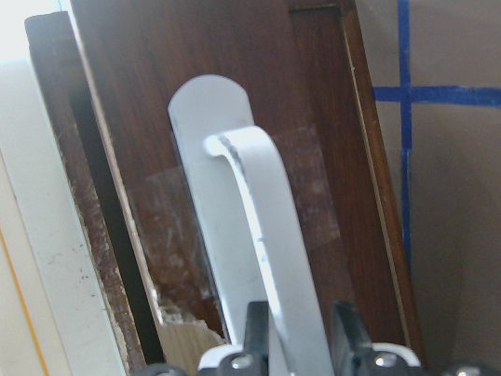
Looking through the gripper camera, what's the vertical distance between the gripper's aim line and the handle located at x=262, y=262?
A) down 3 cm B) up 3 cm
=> B
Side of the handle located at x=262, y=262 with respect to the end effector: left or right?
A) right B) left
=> B
